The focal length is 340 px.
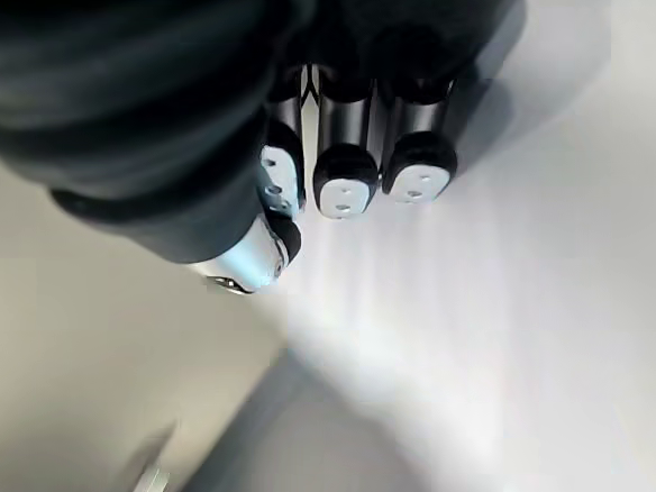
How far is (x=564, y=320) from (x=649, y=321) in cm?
2.5

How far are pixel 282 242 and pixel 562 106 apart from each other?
0.306 ft

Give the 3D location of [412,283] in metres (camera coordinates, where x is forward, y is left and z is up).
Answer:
(0.185, -0.046, -0.021)

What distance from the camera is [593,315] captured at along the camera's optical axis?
12.2 centimetres

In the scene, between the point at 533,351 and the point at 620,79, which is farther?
the point at 533,351

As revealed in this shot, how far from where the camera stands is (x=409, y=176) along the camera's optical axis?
0.106 meters

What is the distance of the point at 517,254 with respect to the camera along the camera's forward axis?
0.437ft

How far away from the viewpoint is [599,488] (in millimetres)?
147

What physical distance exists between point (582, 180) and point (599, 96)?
24 mm

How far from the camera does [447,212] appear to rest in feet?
0.489

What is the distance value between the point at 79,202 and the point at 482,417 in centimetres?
20.9

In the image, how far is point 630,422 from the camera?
126 millimetres

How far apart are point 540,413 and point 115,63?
0.641 feet

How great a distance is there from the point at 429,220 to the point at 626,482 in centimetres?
13.2

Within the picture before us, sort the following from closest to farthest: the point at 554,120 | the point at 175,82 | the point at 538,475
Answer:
the point at 175,82 → the point at 554,120 → the point at 538,475

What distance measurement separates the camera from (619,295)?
4.42 inches

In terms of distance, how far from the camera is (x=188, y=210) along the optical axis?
2.46 inches

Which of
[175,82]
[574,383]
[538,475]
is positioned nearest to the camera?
[175,82]

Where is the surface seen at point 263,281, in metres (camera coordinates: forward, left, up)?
(0.113, 0.022, -0.012)

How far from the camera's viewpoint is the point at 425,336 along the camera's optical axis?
19.6 cm

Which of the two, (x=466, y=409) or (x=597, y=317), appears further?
(x=466, y=409)

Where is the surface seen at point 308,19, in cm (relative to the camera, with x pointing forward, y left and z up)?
(6.9, 0.4, 4.5)
